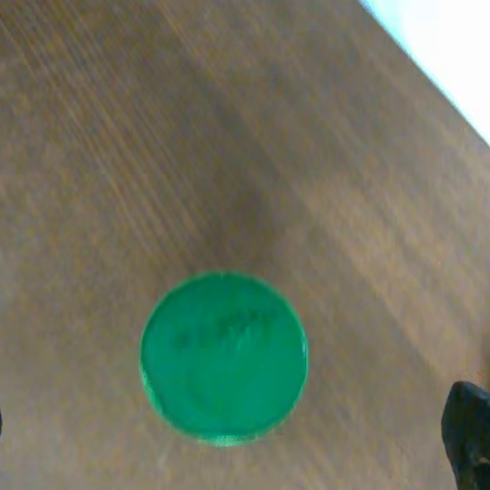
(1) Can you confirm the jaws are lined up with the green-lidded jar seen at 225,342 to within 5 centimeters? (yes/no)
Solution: Yes
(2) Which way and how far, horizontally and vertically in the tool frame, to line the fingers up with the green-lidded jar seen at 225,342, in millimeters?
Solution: Right: 3 millimeters / down: 35 millimeters
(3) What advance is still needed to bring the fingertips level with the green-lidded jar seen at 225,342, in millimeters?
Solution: Roughly 69 millimeters
